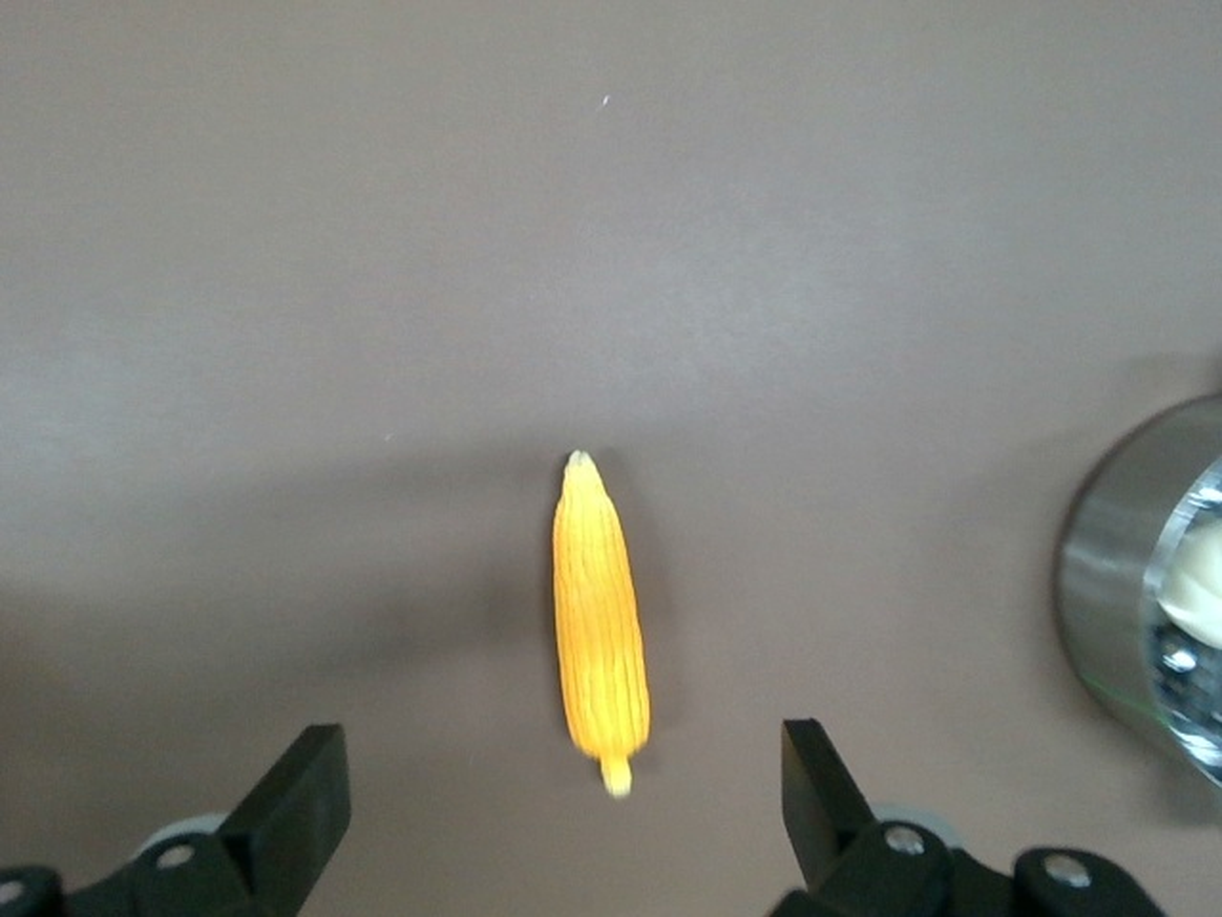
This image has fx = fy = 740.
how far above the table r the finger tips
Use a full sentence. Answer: To bring its tips level with the table, the hand must descend 29cm.
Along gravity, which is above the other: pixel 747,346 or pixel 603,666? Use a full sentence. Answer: Of pixel 747,346 and pixel 603,666, pixel 603,666 is higher.
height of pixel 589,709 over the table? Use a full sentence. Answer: Measured up from the table, pixel 589,709 is at 5cm.
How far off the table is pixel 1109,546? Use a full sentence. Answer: Measured up from the table, pixel 1109,546 is at 4cm.
